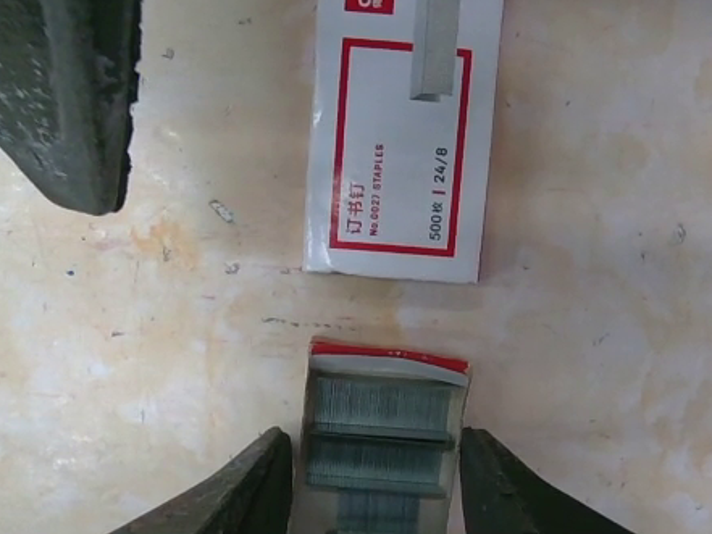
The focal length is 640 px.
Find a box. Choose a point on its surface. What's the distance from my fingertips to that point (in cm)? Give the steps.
Where the fingertips would meet: at (379, 443), depth: about 14.9 cm
Box: at (407, 33), depth: about 13.8 cm
Ahead = object depth - fingertip depth = 13.8 - 14.9 = -1.1 cm
Right of the fingertips: about 0.6 cm
Down from the fingertips: about -9.1 cm
Distance = sqrt(ahead^2 + right^2 + down^2) = sqrt((-1.1)^2 + 0.6^2 + (-9.1)^2) = 9.2 cm
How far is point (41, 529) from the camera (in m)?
0.149
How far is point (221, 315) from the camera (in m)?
0.146
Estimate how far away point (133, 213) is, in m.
0.140
